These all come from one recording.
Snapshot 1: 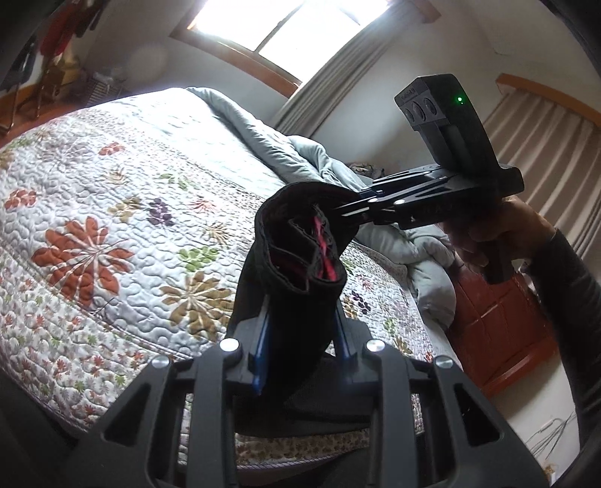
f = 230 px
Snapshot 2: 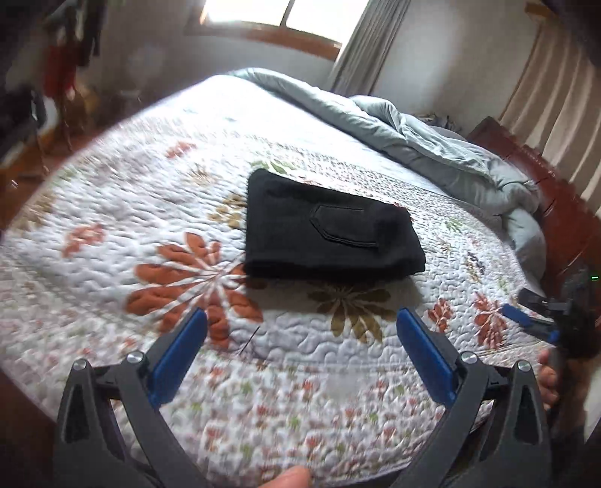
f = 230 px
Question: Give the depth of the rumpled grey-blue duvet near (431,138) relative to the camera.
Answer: 95.9 cm

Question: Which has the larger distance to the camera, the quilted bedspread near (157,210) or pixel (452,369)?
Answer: the quilted bedspread near (157,210)

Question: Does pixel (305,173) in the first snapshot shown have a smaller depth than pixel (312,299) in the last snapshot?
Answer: no

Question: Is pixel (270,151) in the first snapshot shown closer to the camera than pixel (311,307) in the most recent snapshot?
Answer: no

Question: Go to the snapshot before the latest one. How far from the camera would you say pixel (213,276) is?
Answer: 42.6 cm

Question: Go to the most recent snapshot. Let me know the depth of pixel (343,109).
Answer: 103.2 cm

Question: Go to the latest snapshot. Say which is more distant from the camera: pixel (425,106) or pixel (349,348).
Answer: pixel (425,106)

